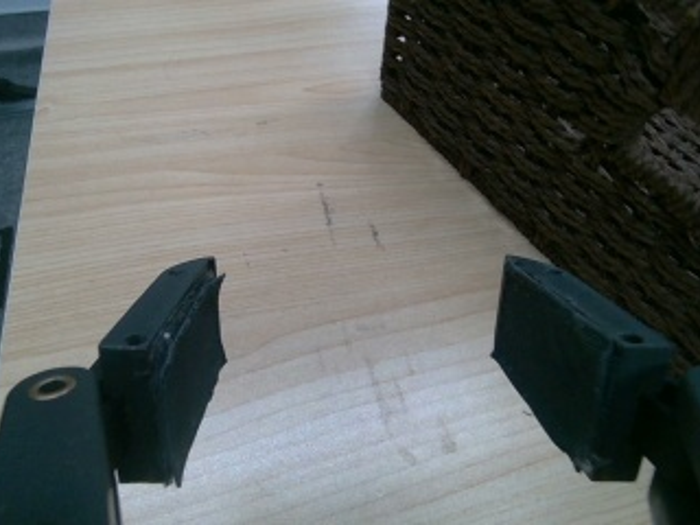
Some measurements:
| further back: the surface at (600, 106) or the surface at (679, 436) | the surface at (600, 106) |
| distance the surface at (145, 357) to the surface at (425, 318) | 0.159 m |
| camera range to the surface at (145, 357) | 0.066 m |
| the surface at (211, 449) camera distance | 0.172 m |
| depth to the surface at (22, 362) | 0.182 m |
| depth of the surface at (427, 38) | 0.246 m |
